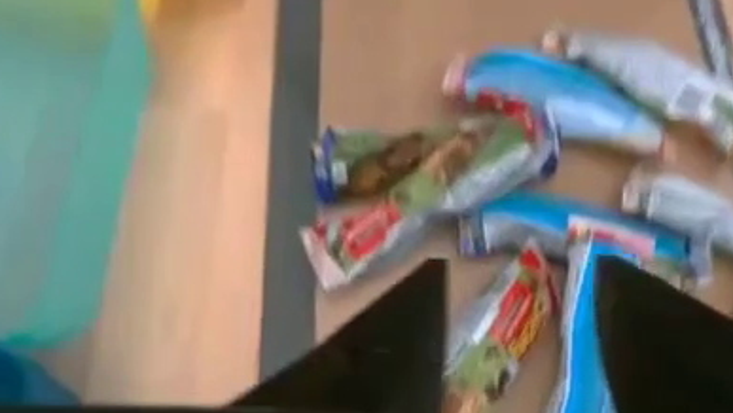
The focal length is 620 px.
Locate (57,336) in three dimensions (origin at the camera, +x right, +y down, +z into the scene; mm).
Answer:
(-128, 54, 278)

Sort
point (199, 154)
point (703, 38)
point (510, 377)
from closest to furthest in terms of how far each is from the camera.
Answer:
point (510, 377) < point (199, 154) < point (703, 38)

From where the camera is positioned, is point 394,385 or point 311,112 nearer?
point 394,385

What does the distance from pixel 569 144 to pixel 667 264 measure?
0.09 metres

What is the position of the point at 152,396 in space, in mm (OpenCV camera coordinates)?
(-96, 86, 297)

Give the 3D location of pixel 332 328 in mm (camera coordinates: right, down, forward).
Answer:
(-16, 60, 309)

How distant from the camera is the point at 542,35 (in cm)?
37.2

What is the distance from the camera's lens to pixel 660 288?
0.09 metres

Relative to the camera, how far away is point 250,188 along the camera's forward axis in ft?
1.09

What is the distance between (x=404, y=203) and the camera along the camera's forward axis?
29.6 centimetres

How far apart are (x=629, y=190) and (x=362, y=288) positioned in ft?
0.50

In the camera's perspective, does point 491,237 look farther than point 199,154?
No

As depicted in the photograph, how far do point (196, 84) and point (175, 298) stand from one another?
120mm

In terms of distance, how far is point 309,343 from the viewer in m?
0.31

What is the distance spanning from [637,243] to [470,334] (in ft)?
0.31

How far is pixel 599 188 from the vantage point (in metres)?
0.34

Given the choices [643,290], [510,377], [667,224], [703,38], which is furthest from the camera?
[703,38]

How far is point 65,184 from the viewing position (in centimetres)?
33.0

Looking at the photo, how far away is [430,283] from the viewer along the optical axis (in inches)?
3.62

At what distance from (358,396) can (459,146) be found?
0.821ft

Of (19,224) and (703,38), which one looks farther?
(703,38)

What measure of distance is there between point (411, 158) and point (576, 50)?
0.413ft

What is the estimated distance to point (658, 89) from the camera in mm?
334
